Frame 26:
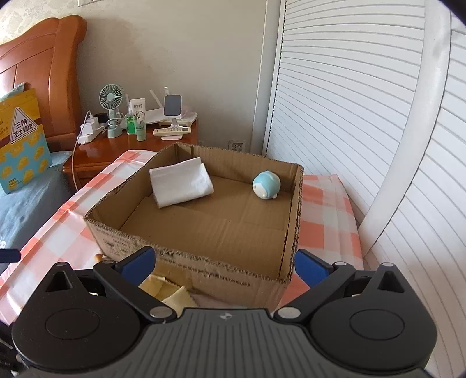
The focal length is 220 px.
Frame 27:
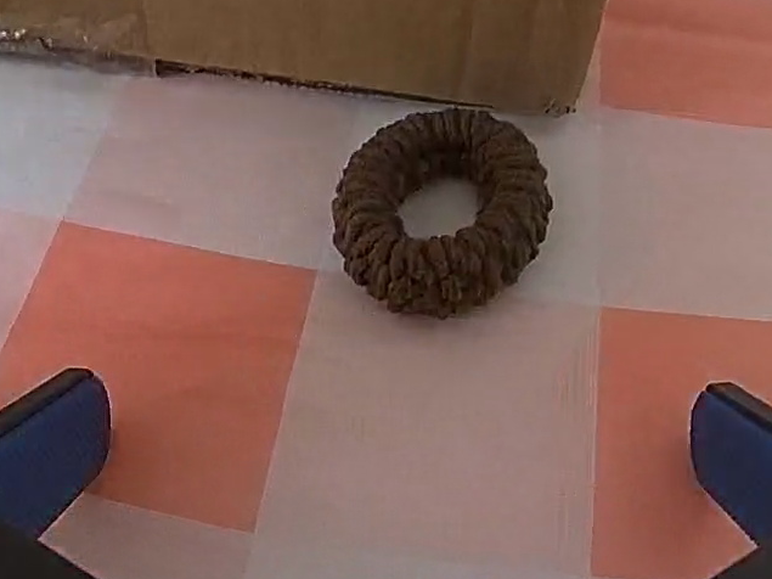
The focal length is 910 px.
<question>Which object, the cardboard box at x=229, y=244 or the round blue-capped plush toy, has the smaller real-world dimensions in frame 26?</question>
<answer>round blue-capped plush toy</answer>
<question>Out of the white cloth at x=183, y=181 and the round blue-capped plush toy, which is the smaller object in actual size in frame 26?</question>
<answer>round blue-capped plush toy</answer>
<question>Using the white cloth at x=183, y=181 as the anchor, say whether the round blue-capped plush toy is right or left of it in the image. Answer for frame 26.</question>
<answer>right</answer>
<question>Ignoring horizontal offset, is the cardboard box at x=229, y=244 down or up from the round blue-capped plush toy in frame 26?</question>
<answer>down</answer>
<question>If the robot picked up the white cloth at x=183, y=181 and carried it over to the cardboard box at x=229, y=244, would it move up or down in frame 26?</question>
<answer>down</answer>
